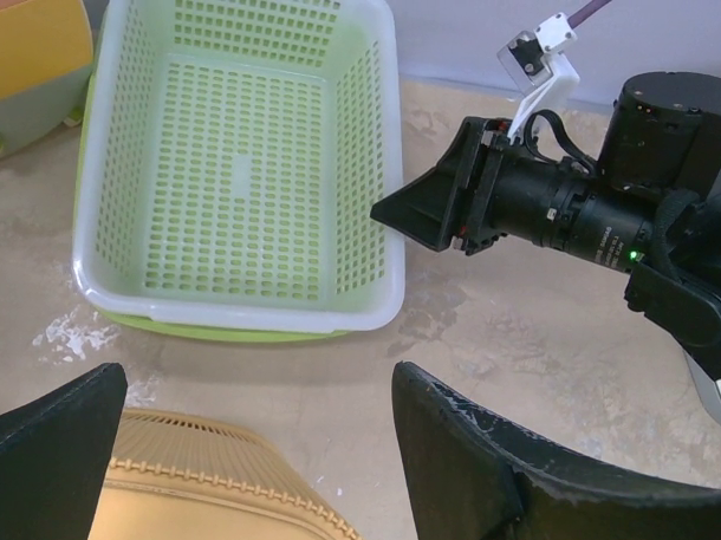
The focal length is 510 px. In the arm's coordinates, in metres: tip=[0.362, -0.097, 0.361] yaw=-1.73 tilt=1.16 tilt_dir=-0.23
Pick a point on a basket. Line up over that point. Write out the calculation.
Basket: at (242, 142)
Spot straight below the gripper: (211, 425)
Error right in the image ~ 0.019 m
Error up in the image ~ 0.298 m
Image right, in the arm's axes = (cos(yaw), sin(yaw)) = (cos(-1.73), sin(-1.73)) = (-0.159, -0.987)
Image up, in the arm's axes = (-sin(yaw), cos(yaw)) = (0.987, -0.159)
Move = error right * image right + error up * image up = 0.019 * (-0.159, -0.987) + 0.298 * (0.987, -0.159) = (0.291, -0.066) m
New position = tip + move = (0.362, -0.097) + (0.291, -0.066) = (0.653, -0.163) m
Length of the move = sqrt(0.291**2 + (-0.066)**2) = 0.298 m
Lined up before moving (within 0.02 m)? 0.298 >= 0.02, so no
